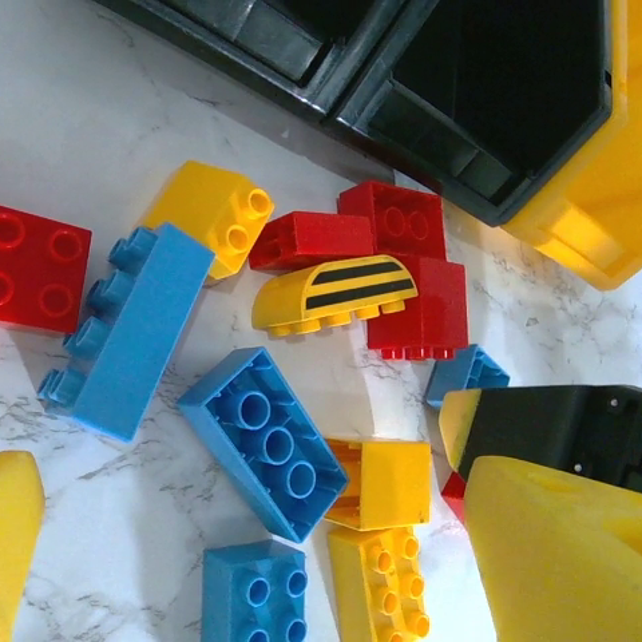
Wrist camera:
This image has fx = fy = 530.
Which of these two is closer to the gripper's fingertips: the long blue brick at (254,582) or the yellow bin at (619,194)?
long blue brick
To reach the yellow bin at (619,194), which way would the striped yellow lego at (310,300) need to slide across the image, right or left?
right
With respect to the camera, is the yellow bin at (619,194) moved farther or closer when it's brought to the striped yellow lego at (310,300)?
closer
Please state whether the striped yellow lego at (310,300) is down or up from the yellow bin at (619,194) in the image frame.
down
